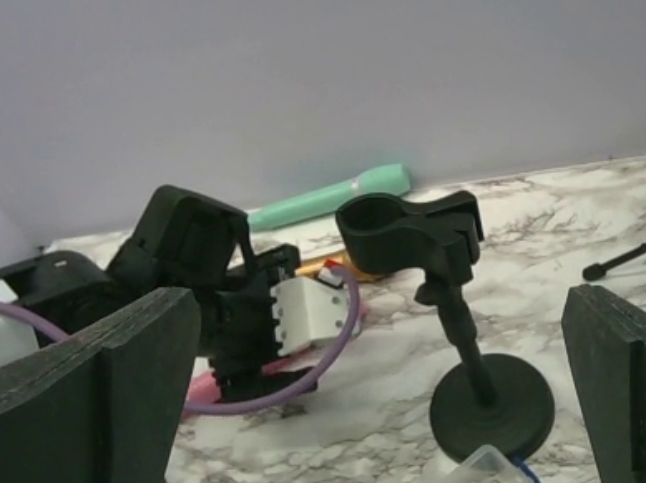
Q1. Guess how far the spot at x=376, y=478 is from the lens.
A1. Around 56.9 cm.

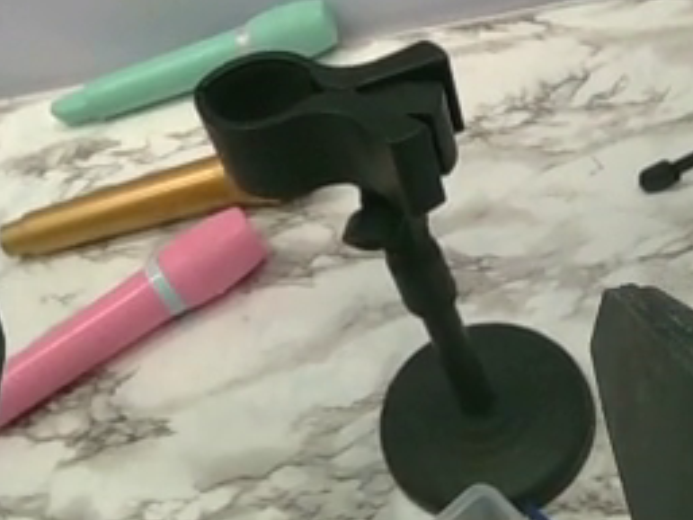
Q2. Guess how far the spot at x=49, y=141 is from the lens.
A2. Around 84.0 cm.

